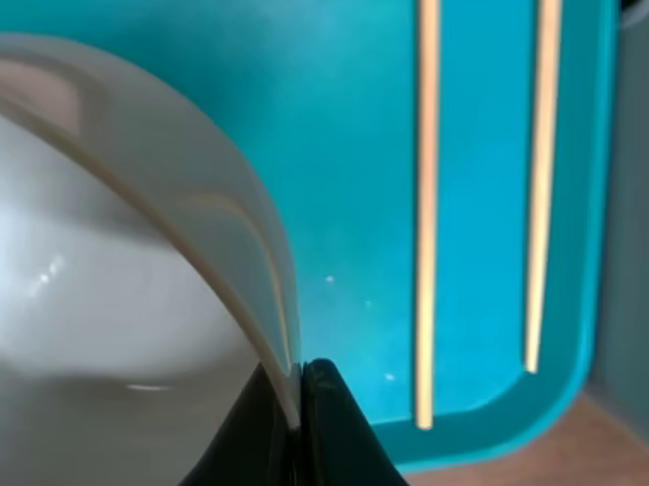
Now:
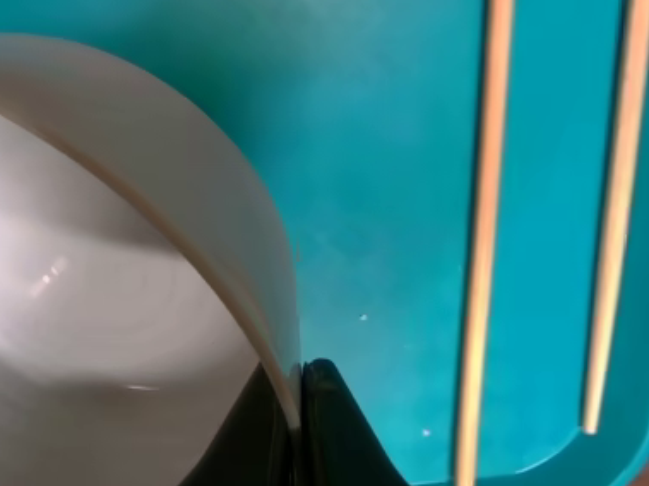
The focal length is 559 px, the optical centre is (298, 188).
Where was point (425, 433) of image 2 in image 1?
[388, 378]
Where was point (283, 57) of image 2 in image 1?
[248, 61]
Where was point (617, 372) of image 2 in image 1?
[550, 317]
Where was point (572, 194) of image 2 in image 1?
[502, 166]
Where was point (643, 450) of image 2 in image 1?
[574, 383]
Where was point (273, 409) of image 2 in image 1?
on the gripper
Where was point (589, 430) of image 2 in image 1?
[531, 369]
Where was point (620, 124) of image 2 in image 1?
[539, 104]
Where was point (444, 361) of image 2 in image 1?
[400, 314]
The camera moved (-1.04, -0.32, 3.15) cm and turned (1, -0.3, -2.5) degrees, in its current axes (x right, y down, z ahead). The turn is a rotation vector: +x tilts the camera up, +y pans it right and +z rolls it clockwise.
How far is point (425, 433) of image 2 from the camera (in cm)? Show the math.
Same point in image 1: (388, 378)
Lens distortion: small
Corrected for the turn = (388, 378) rotated by (-1, 0.3, 2.5) degrees = (383, 393)
Parallax in x = 383 - 425 = -42 px
Pixels from centre = 383 - 298 = 85 px
Depth = (focal length · move right - pixels from centre · move ahead) / parallax = (559 · (-1.04) - 85 · 3.15) / (-42) = (-581.36 - 267.75) / (-42) = -849.11 / (-42) = 20.2 cm
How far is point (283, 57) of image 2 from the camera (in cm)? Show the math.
Same point in image 1: (248, 61)
Lens distortion: small
Corrected for the turn = (248, 61) rotated by (-1, 0.3, 2.5) degrees = (256, 69)
Parallax in x = 256 - 283 = -27 px
Pixels from centre = 256 - 298 = -42 px
Depth = (focal length · move right - pixels from centre · move ahead) / parallax = (559 · (-1.04) - (-42) · 3.15) / (-27) = (-581.36 - (-132.3)) / (-27) = -449.06 / (-27) = 16.6 cm
